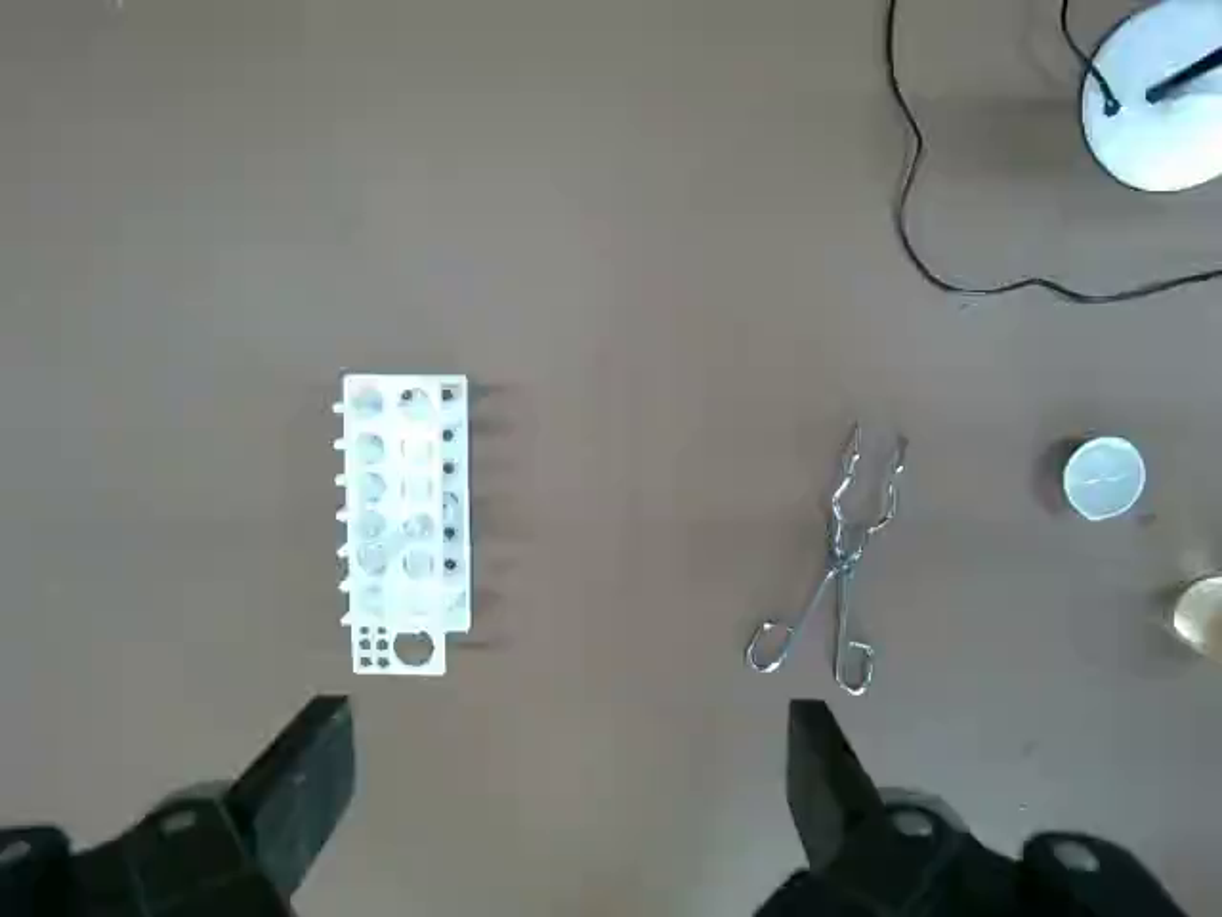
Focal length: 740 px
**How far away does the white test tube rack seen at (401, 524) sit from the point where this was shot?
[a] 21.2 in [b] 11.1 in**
a

